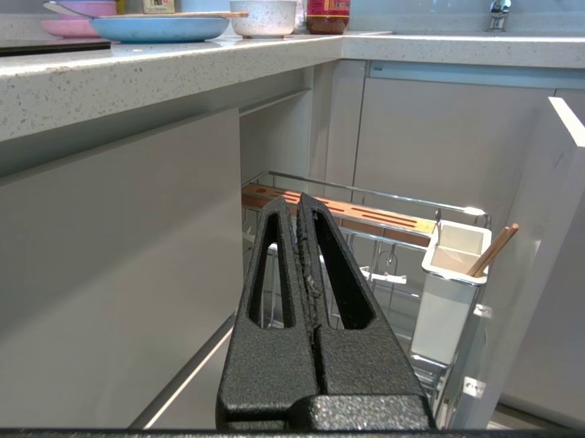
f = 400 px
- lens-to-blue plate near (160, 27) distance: 484 millimetres.
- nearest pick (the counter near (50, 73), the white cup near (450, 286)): The counter.
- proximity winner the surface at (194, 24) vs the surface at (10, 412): The surface at (10, 412).
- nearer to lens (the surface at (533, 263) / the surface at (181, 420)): The surface at (533, 263).
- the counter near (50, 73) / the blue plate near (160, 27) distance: 284 millimetres.
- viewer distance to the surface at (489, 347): 558 millimetres.
